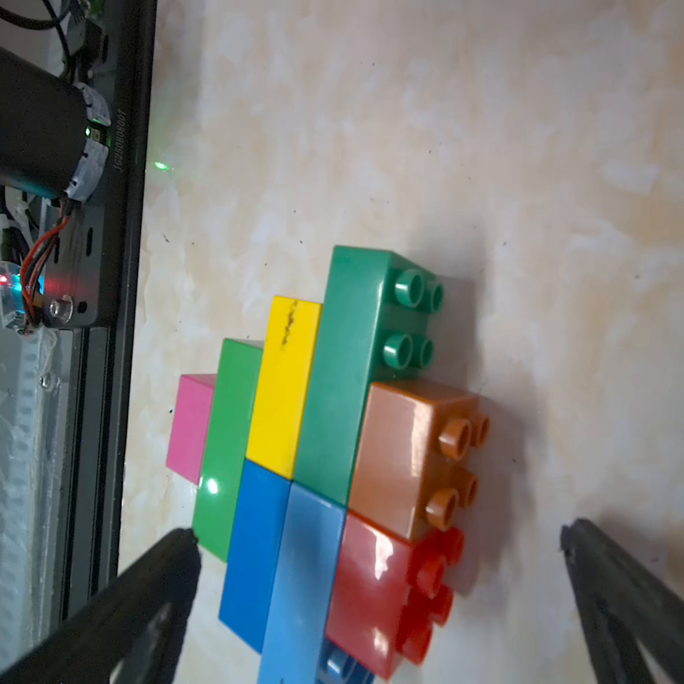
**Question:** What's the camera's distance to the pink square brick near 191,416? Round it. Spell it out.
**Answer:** thirteen centimetres

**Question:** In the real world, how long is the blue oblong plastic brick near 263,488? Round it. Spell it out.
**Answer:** five centimetres

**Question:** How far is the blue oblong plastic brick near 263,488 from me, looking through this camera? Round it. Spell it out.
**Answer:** eleven centimetres

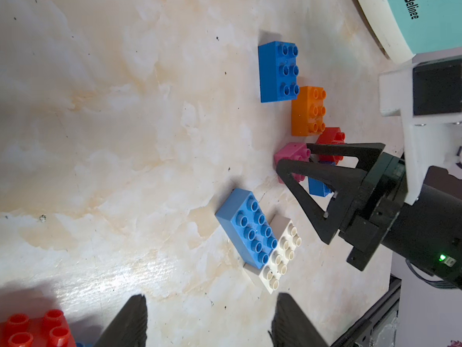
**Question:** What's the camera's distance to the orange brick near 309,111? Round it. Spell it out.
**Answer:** twenty-seven centimetres

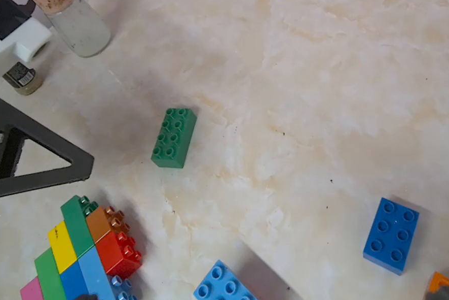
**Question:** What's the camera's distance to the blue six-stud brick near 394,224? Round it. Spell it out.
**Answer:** twenty-nine centimetres

